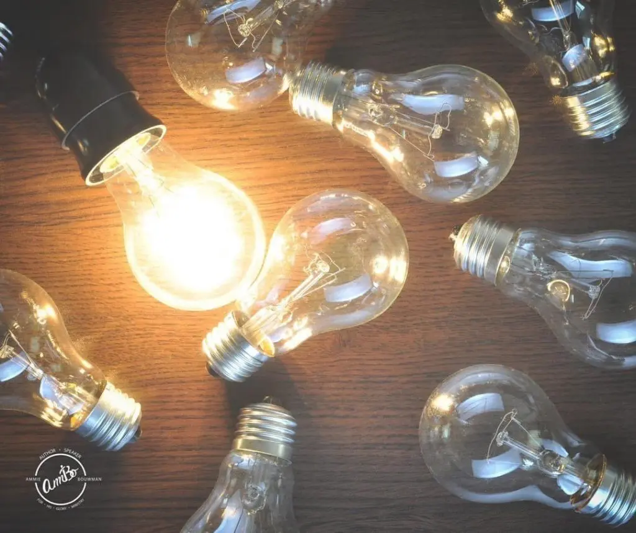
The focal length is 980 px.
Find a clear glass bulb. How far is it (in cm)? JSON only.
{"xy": [419, 124], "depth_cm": 42.9}
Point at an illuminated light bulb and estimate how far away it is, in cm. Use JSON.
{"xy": [154, 188], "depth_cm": 42.8}
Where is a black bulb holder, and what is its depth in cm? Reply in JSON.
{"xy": [90, 108], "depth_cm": 40.5}
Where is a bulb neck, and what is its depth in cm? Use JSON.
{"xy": [231, 350], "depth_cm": 43.4}
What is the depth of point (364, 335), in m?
0.466
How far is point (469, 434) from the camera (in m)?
0.423
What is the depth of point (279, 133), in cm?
46.8
